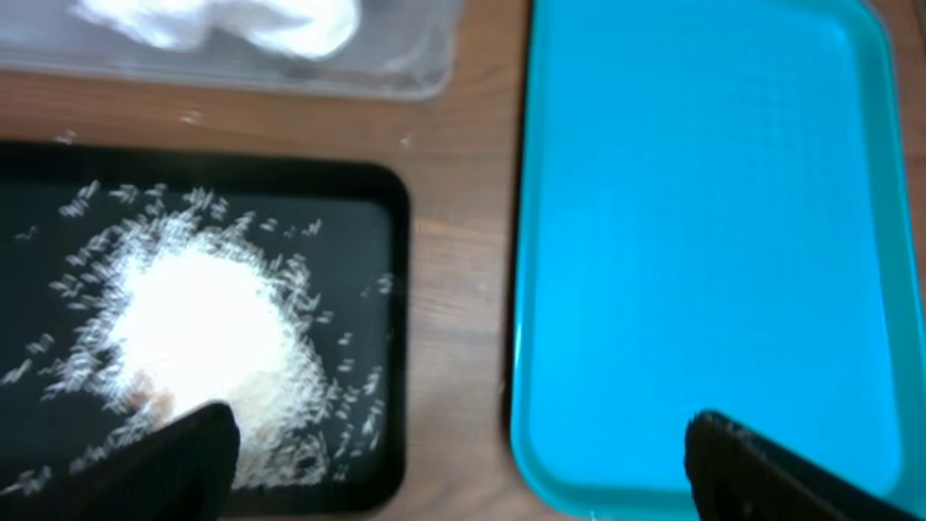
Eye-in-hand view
Determine if the end effector, advanced 20 in along its pointing direction, would still be short of the black tray at (345, 194).
Answer:
no
sideways offset the black tray at (345, 194) vs gripper
Report lengths in inches.
Answer:
The lateral move that lines the hand up with the black tray at (345, 194) is 3.0 in to the left.
